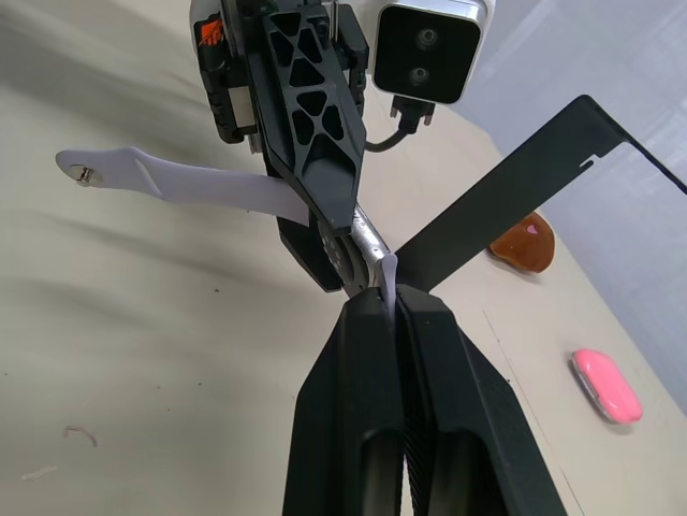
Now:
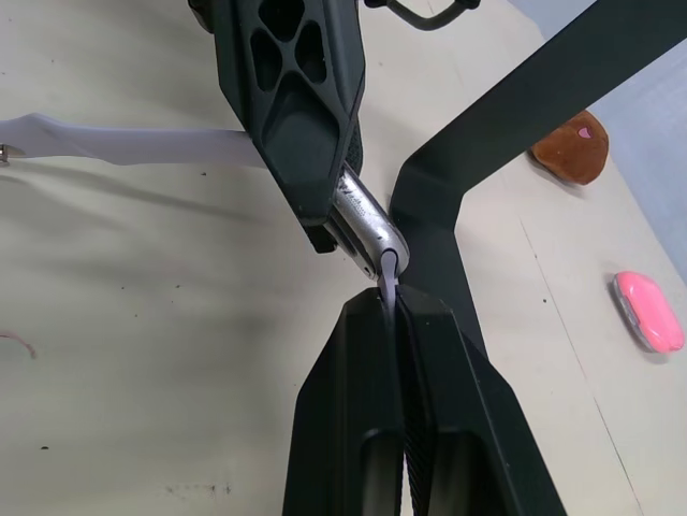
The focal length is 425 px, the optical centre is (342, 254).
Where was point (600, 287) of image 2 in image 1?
[561, 365]
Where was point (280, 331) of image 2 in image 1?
[282, 418]
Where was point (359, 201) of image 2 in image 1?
moved
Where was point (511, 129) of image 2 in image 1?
[461, 240]
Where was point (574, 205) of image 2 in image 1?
[532, 291]
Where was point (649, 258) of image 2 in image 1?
[606, 335]
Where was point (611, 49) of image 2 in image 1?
[525, 185]
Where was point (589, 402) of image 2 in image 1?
[558, 474]
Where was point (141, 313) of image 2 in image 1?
[173, 406]
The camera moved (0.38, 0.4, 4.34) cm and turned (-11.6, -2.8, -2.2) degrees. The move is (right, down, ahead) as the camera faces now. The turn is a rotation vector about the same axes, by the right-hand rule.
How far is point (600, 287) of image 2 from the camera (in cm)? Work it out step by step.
In image 1: (561, 365)
Lens distortion: small
Without the rotation = (561, 365) rotated by (11.6, 2.8, 2.2) degrees = (577, 287)
Parallax in x = 577 − 600 = -23 px
Pixels from centre = 577 − 342 = 235 px
Depth = (focal length × move right − pixels from centre × move ahead) / parallax = (425 × 0.38 − 235 × 4.34) / (-23) = (161.5 − 1019.9) / (-23) = -858.4 / (-23) = 37.3 cm
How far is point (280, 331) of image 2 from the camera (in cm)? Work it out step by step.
In image 1: (282, 418)
Lens distortion: small
Without the rotation = (282, 418) rotated by (11.6, 2.8, 2.2) degrees = (301, 323)
Parallax in x = 301 − 280 = 21 px
Pixels from centre = 301 − 342 = -41 px
Depth = (focal length × move right − pixels from centre × move ahead) / parallax = (425 × 0.38 − (-41) × 4.34) / 21 = (161.5 − (-177.94)) / 21 = 339.44 / 21 = 16.2 cm
